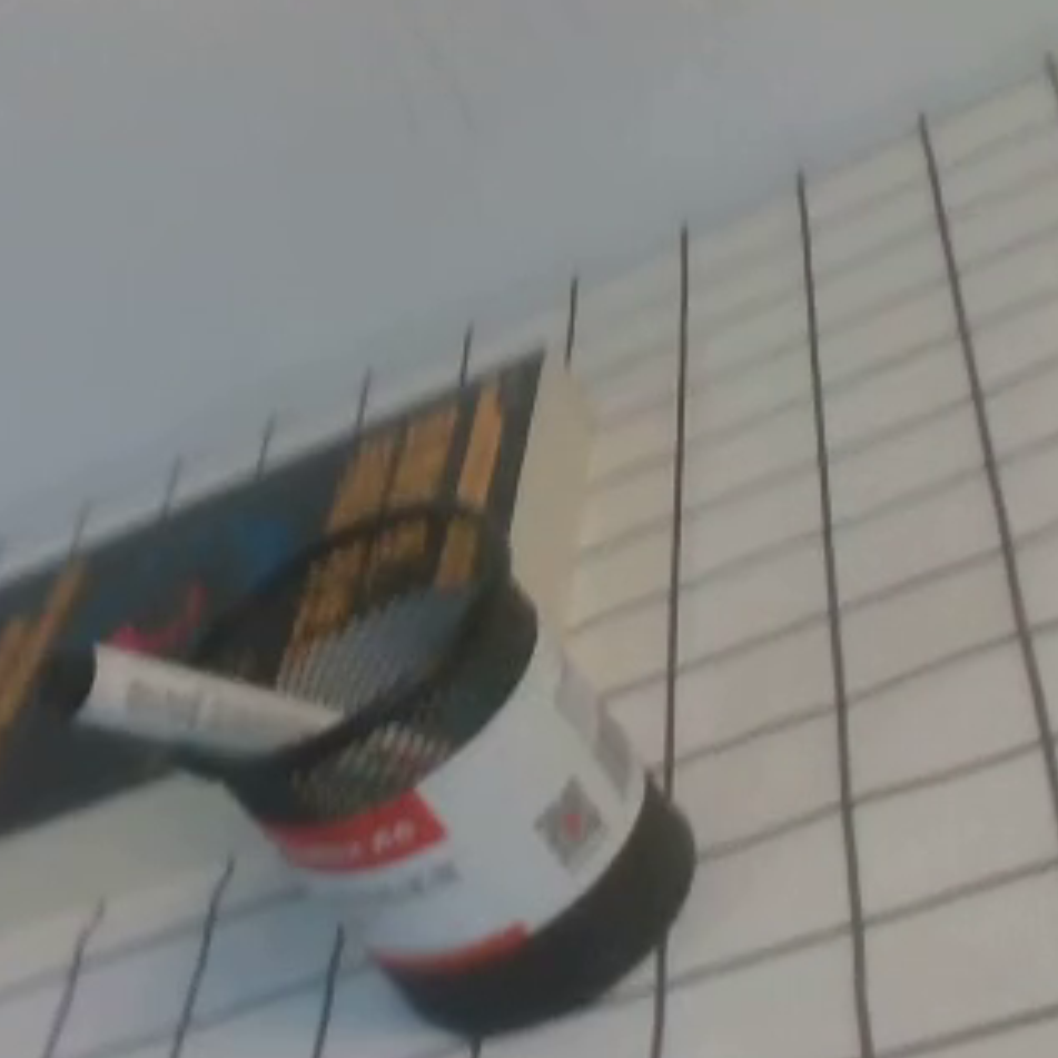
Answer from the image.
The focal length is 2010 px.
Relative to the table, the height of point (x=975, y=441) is 0.0 centimeters.
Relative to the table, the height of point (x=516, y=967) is 1.9 centimeters.
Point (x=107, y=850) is 1.7 centimeters above the table.
